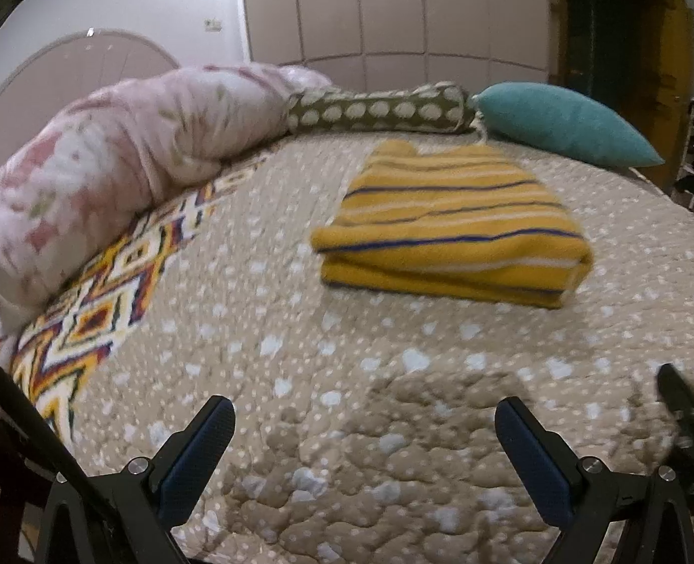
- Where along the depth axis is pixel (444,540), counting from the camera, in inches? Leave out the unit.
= 3.9
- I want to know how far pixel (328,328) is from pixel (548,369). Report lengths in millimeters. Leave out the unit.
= 149
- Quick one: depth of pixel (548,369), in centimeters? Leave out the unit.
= 15.8
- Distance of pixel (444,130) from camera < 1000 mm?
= Yes.
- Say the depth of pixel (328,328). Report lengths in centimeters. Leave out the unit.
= 20.8
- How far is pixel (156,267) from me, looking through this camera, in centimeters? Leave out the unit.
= 31.3
